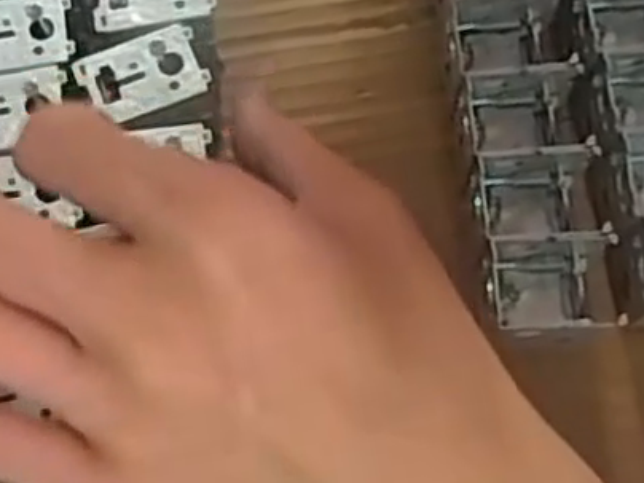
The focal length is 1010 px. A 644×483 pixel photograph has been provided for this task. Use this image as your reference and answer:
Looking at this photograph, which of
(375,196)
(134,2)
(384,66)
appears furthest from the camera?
(384,66)

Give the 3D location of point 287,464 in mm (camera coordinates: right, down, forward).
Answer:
(-7, 43, 194)

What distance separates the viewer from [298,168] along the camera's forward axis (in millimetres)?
243

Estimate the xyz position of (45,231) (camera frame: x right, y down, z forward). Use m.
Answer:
(-0.055, -0.002, 0.196)

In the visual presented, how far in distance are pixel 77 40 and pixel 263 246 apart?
106mm

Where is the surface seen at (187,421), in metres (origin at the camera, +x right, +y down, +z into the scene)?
(-0.026, 0.035, 0.195)

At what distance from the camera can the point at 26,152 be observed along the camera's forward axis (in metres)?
0.20

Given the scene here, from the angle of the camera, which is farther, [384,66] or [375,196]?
[384,66]

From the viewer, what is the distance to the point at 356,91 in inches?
11.72

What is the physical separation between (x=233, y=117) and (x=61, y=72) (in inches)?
1.88

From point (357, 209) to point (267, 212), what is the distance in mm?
32

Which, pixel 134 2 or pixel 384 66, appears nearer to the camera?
pixel 134 2

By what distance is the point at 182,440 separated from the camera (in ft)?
0.65

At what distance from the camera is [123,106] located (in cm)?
26.4

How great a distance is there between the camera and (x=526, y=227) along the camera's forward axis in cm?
27.2

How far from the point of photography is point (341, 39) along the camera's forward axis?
30.3 centimetres

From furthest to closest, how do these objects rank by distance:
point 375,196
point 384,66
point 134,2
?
1. point 384,66
2. point 134,2
3. point 375,196

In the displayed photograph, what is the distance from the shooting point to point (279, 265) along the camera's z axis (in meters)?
0.20

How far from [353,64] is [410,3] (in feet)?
0.09

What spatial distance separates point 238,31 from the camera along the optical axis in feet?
0.99

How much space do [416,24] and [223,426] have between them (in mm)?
156

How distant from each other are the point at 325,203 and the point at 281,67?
0.278 ft
